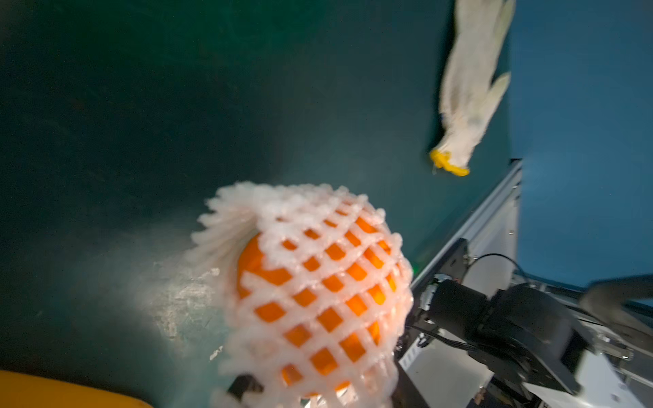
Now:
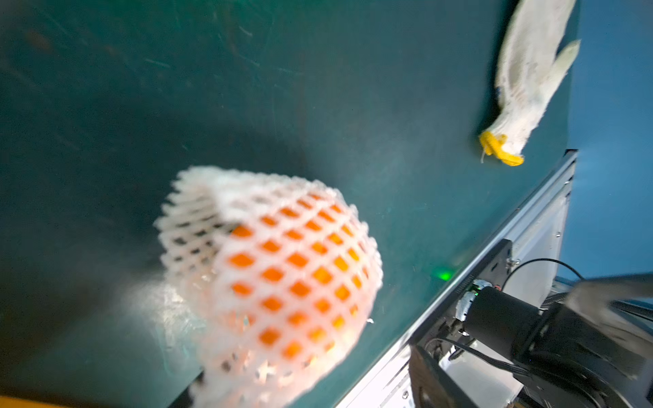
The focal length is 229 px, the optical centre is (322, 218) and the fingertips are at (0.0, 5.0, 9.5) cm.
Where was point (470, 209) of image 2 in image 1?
[427, 214]
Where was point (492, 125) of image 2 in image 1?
[439, 144]
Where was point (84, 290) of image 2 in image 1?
[105, 290]
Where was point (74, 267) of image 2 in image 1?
[98, 272]
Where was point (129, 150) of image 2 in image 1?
[143, 179]
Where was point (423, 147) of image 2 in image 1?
[383, 164]
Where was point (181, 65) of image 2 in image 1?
[182, 114]
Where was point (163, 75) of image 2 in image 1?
[169, 122]
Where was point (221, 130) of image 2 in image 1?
[213, 161]
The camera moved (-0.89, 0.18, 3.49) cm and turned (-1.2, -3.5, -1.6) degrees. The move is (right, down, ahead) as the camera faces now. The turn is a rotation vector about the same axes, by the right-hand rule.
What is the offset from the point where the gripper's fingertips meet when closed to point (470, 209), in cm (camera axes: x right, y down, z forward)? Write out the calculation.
In image 1: (427, 214)
Lens distortion: small
With the camera's turn undone = (427, 214) rotated by (1.2, 3.5, 1.6) degrees = (445, 212)
Disparity in x = 445 − 470 = -25 px
Pixels from centre = 445 − 322 = 123 px
Depth = (focal length × move right − pixels from centre × move ahead) / disparity = (229 × (-0.89) − 123 × 3.49) / (-25) = (-203.81 − 429.27) / (-25) = -633.08 / (-25) = 25.3 cm
Right of the camera = (x − centre x) × depth / focal length = (470 − 322) × 25.3 / 229 = 16.4 cm
Down from the camera = (y − centre y) × depth / focal length = (209 − 218) × 25.3 / 229 = -1.0 cm
From the fingertips = (right, down, depth) − fingertips = (16.4, -1.0, 25.3) − (0.0, 5.0, 9.5) = (16.4, -6.0, 15.8) cm
Between the fingers? no
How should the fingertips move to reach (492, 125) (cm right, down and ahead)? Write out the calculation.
In image 1: (439, 144)
Lens distortion: small
With the camera's turn undone = (439, 144) rotated by (1.2, 3.5, 1.6) degrees = (460, 140)
Disparity in x = 460 − 492 = -32 px
Pixels from centre = 460 − 322 = 138 px
Depth = (focal length × move right − pixels from centre × move ahead) / disparity = (229 × (-0.89) − 138 × 3.49) / (-32) = (-203.81 − 481.62) / (-32) = -685.43 / (-32) = 21.4 cm
Right of the camera ≈ 16.0 cm
Down from the camera ≈ -8.1 cm
From the fingertips = (right, down, depth) − fingertips = (16.0, -8.1, 21.4) − (0.0, 5.0, 9.5) = (16.0, -13.1, 11.9) cm
Between the fingers? no
